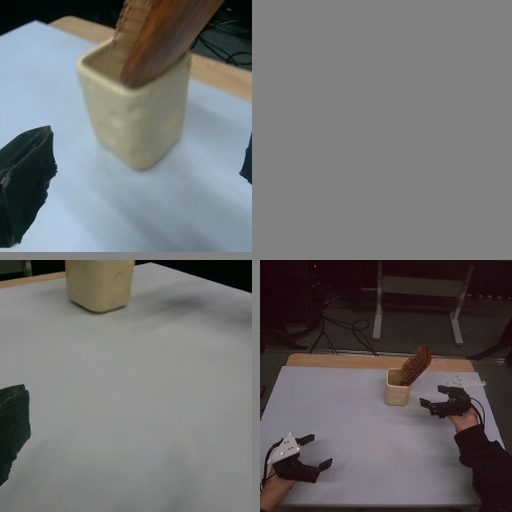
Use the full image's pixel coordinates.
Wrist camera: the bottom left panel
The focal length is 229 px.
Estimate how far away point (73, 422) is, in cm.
18.8
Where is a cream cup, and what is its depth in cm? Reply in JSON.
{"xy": [100, 283], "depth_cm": 31.7}
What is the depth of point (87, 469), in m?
0.158
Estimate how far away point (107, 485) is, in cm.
15.1
